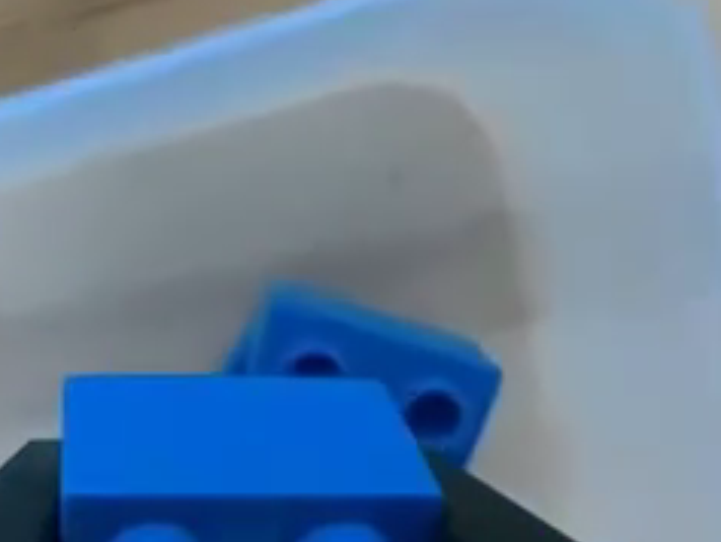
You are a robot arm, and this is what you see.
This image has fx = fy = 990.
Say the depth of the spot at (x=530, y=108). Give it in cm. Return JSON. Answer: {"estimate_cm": 17.2}
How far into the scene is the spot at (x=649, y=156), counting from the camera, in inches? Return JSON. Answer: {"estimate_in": 6.9}
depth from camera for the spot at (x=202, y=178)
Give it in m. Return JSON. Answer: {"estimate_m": 0.170}
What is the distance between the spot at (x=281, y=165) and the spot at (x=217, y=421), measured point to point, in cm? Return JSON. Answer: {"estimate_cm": 8.3}
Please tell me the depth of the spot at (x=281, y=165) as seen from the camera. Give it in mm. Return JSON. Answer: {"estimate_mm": 171}
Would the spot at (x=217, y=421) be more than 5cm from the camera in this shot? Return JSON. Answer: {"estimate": true}
